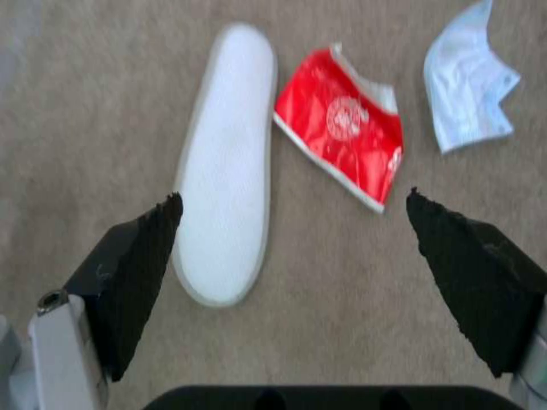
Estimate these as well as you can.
### What is the distance between the camera and the point at (412, 113)?
(1) 15.6 cm
(2) 31.4 cm
(3) 7.8 cm
2

### Please tell me the depth of the point at (392, 96) as seen from the camera.
(1) 49.3 cm
(2) 19.3 cm
(3) 78.9 cm
(4) 30.9 cm
4

### Taking the point at (386, 237) as the closer one, how much farther is the point at (371, 60)?
(1) 10.1 cm
(2) 2.2 cm
(3) 21.9 cm
(4) 4.7 cm
4

### Compute the depth of the point at (351, 344) in camera coordinates.
(1) 16.7 cm
(2) 27.8 cm
2

### Would the point at (394, 372) be more than 47 cm from the camera in this shot?
(1) No
(2) Yes
1

### Could you check if the point at (60, 270) is closer to the camera than 60 cm?
(1) No
(2) Yes
2

### need distance the point at (60, 270) to the point at (351, 344)
(1) 38.0 cm
(2) 22.8 cm
1

